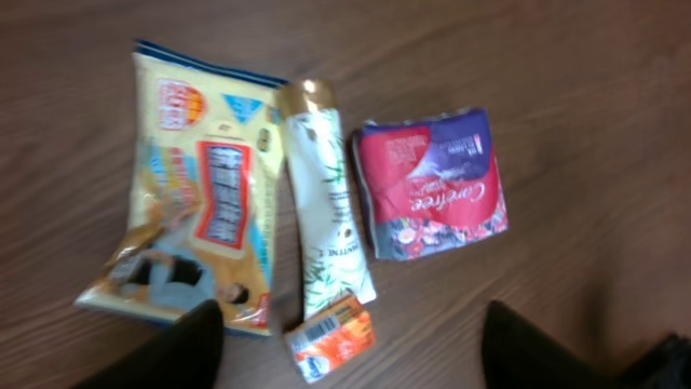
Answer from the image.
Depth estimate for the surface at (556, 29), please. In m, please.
~0.424 meters
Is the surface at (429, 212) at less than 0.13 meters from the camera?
No
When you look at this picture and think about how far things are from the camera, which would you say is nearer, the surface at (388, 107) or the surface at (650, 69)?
The surface at (388, 107)
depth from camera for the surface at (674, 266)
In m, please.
~0.487 meters
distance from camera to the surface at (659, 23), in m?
~0.478 meters
